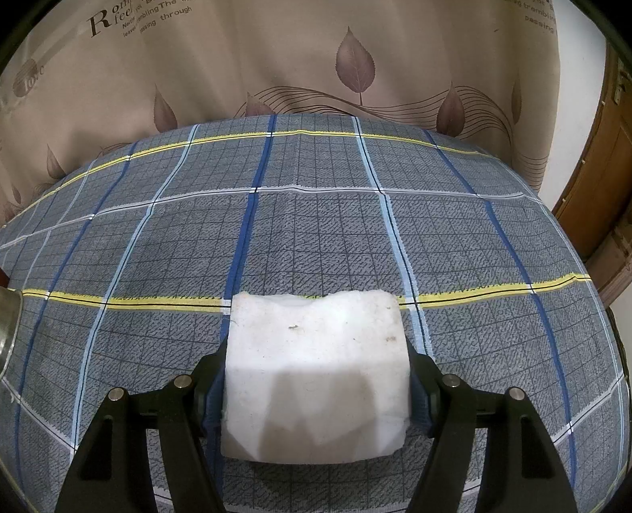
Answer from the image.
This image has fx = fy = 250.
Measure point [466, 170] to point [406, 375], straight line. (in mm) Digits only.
255
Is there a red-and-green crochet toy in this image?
no
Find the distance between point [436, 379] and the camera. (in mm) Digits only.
72
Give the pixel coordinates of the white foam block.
[316, 377]
